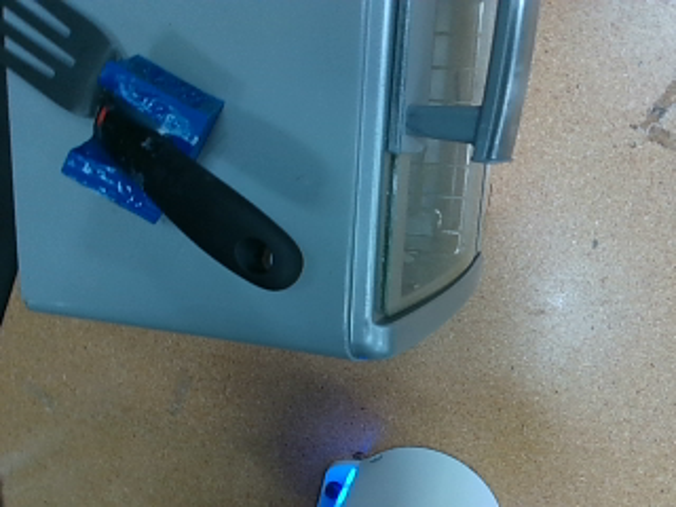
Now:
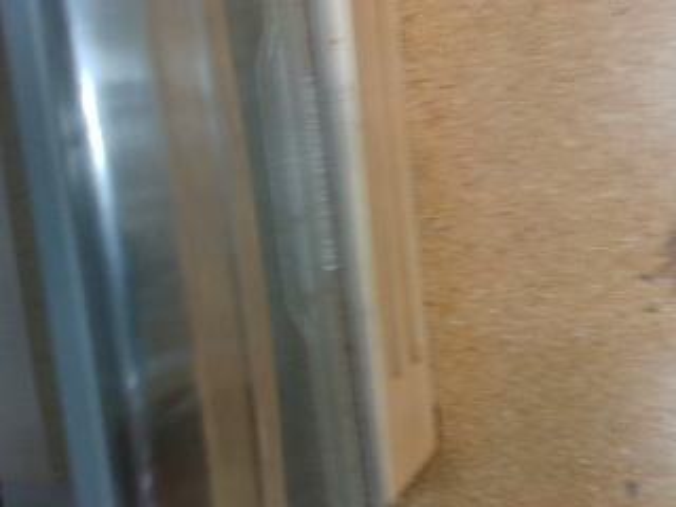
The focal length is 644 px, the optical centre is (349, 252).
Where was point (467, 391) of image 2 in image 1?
[511, 179]
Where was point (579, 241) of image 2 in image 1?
[603, 100]
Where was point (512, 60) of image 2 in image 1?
out of view
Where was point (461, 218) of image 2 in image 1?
[536, 72]
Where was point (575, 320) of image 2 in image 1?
[587, 145]
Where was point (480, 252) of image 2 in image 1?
[542, 95]
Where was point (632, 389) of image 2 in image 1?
[607, 189]
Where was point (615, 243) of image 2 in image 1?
[622, 105]
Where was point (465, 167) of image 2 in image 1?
[548, 40]
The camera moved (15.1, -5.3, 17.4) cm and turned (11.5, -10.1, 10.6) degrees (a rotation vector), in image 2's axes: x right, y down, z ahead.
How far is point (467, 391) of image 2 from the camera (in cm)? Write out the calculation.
In image 1: (511, 179)
Lens distortion: small
Corrected for the turn = (511, 179) rotated by (-11.5, 10.1, -10.6) degrees = (631, 267)
Parallax in x = 631 - 467 = 164 px
Pixels from centre = 631 - 349 = 282 px
Depth = (focal length × move right - pixels from centre × move ahead) / parallax = (644 × 15.1 - 282 × 17.4) / 164 = (9724.4 - 4906.8) / 164 = 4817.6 / 164 = 29.4 cm
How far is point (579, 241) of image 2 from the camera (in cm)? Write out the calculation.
In image 1: (603, 100)
Lens distortion: small
Corrected for the turn = (603, 100) rotated by (-11.5, 10.1, -10.6) degrees = (710, 168)
Parallax in x = 710 - 579 = 131 px
Pixels from centre = 710 - 349 = 361 px
Depth = (focal length × move right - pixels from centre × move ahead) / parallax = (644 × 15.1 - 361 × 17.4) / 131 = (9724.4 - 6281.4) / 131 = 3443 / 131 = 26.3 cm
